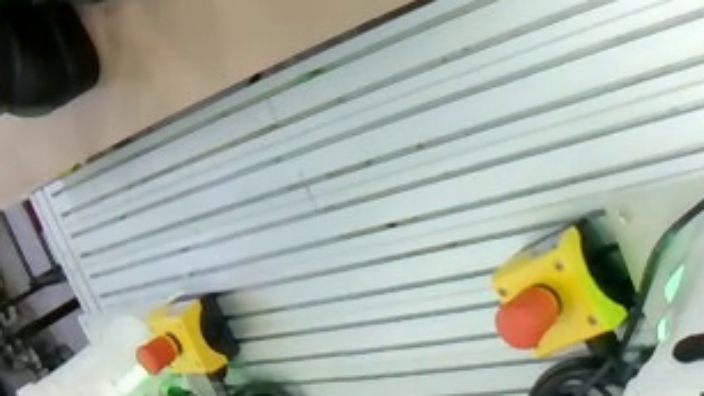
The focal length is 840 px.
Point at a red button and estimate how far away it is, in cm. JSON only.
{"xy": [521, 321], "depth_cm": 58.1}
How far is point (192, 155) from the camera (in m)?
0.846
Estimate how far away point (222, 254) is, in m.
0.883
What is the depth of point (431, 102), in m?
0.668
